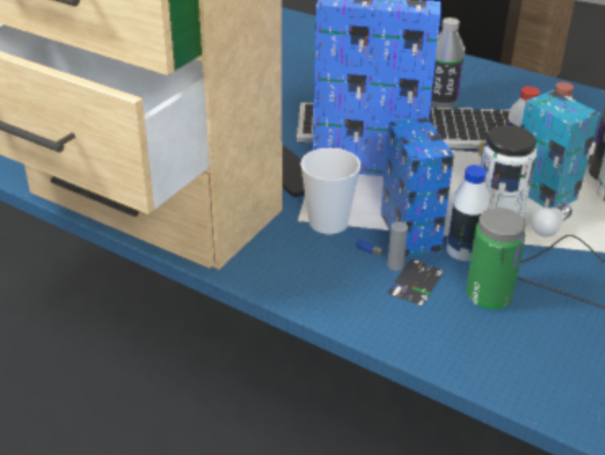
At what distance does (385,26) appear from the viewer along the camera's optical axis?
1185 mm

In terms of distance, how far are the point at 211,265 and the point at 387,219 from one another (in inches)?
11.11

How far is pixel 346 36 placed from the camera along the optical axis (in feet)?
3.953

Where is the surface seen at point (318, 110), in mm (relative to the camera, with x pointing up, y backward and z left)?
(193, -1291, -27)

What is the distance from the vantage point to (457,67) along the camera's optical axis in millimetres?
1492

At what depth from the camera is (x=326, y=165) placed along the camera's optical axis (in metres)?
1.230

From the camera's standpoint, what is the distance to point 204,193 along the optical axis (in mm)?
1071

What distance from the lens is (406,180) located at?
1113 mm

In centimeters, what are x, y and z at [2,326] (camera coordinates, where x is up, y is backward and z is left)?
(-26.1, -215.2, 79.3)

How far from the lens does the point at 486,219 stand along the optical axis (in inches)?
40.82

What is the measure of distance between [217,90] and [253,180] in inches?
7.66

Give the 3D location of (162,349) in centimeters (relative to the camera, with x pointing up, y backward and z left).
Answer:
(-31.3, -209.1, 36.1)

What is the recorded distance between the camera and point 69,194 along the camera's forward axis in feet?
4.062

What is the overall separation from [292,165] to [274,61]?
292mm

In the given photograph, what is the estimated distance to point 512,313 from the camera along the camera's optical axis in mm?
1090
